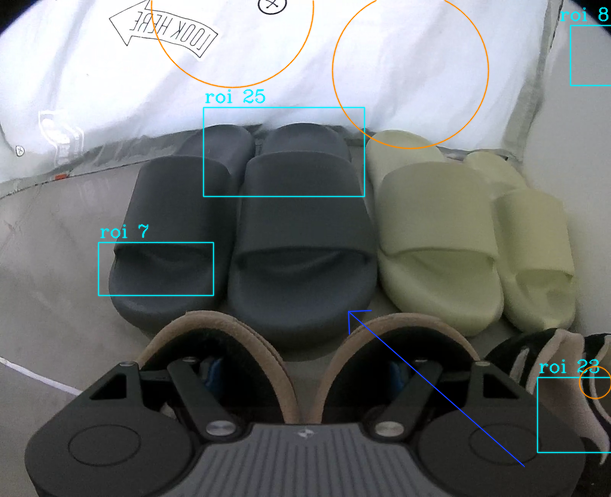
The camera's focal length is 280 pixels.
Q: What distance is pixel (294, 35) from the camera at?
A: ~0.19 meters
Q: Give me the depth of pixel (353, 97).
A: ~0.25 meters
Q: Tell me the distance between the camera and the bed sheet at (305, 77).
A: ~0.23 meters
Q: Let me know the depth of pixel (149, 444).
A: ~0.05 meters
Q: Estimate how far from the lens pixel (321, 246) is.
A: ~0.20 meters
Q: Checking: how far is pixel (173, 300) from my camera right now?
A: ~0.19 meters
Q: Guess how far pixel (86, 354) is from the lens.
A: ~0.20 meters
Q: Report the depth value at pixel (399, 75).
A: ~0.22 meters
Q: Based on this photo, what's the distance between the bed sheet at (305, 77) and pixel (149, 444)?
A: ~0.30 meters
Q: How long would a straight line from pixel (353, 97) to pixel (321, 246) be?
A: ~0.17 meters
